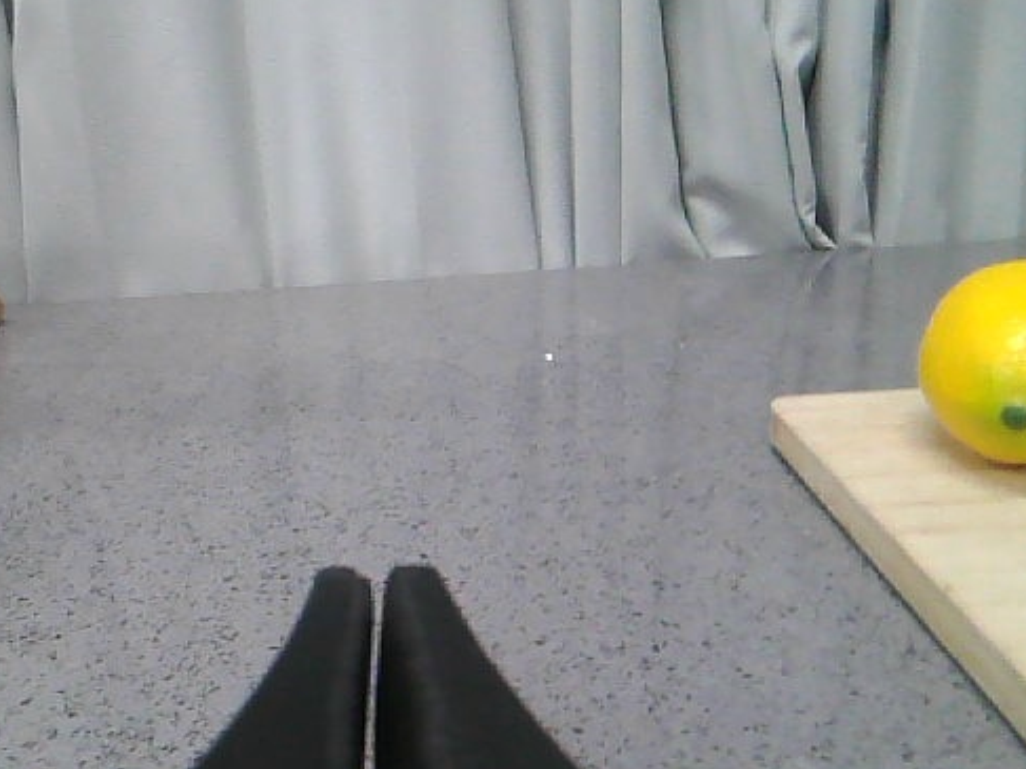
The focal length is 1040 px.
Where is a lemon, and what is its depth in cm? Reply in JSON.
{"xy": [993, 359], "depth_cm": 33.0}
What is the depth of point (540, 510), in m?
0.387
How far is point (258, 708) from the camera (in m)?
0.080
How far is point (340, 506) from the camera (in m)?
0.404
